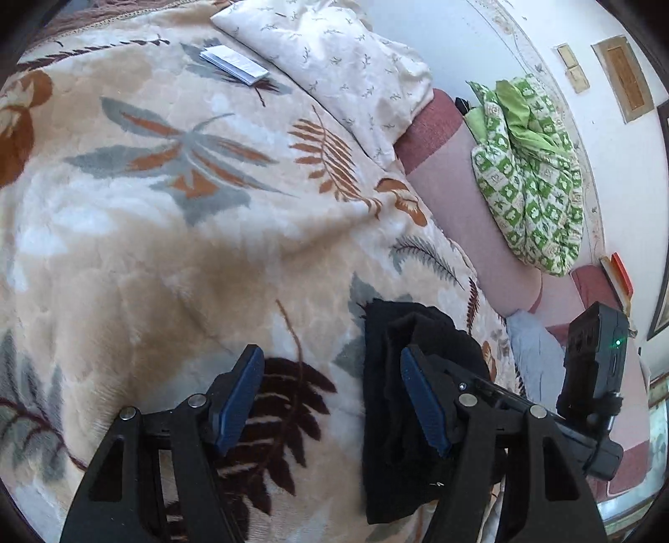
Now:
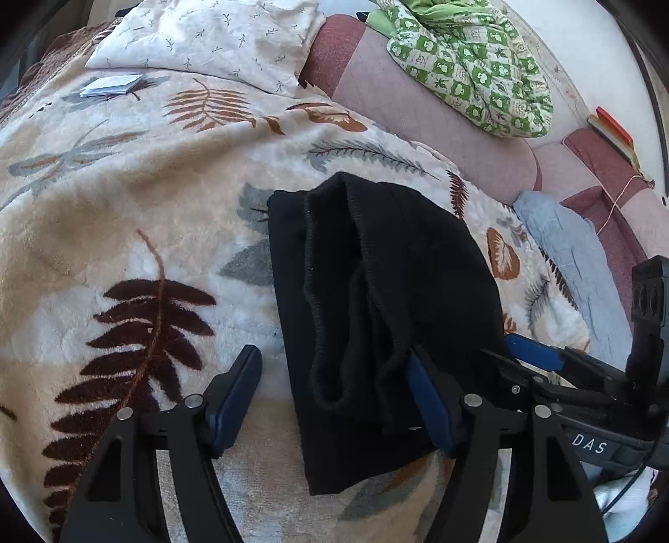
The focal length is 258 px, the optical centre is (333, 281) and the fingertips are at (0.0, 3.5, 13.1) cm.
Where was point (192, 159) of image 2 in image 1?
[327, 237]
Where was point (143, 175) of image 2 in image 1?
[295, 244]
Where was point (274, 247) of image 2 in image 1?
[368, 351]
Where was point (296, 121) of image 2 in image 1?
[389, 207]
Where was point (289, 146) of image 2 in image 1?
[382, 237]
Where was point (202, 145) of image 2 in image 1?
[339, 225]
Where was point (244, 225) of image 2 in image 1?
[351, 318]
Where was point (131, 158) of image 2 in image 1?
[291, 220]
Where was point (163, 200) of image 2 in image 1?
[299, 273]
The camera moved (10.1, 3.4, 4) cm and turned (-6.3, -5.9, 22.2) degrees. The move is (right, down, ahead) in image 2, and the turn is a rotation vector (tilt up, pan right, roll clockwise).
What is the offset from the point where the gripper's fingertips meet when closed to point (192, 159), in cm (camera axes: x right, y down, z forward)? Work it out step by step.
Same point in image 1: (327, 237)
Lens distortion: too large to triangulate
Estimated depth ≈ 15.4 cm
Right of the camera ≈ -10.3 cm
Down from the camera ≈ -9.0 cm
From the fingertips = (right, down, depth) − fingertips = (-10.3, -9.0, 15.4) − (0.0, 3.5, 13.1) = (-10.3, -12.5, 2.3) cm
If I closed now, would that point be between the fingertips? no
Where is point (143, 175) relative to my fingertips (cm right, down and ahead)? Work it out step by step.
Same point in image 1: (295, 244)
Lens distortion: too large to triangulate
Estimated depth ≈ 11.9 cm
Right of the camera ≈ -11.9 cm
Down from the camera ≈ -6.6 cm
From the fingertips = (right, down, depth) − fingertips = (-11.9, -6.6, 11.9) − (0.0, 3.5, 13.1) = (-11.9, -10.1, -1.2) cm
If I closed now, would that point be between the fingertips? no
